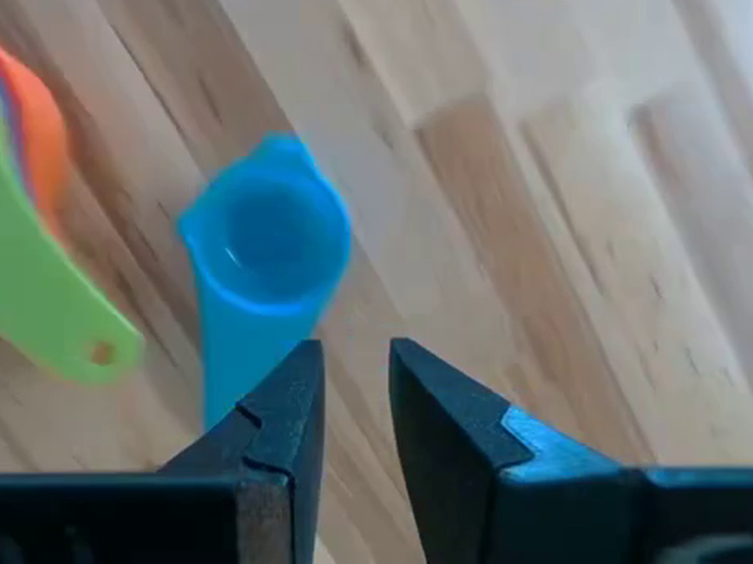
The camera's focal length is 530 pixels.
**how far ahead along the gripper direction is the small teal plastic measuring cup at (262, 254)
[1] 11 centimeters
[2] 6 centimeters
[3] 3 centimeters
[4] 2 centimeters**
[1] 11 centimeters

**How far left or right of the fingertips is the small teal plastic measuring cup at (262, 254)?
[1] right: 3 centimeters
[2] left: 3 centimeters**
[2] left: 3 centimeters

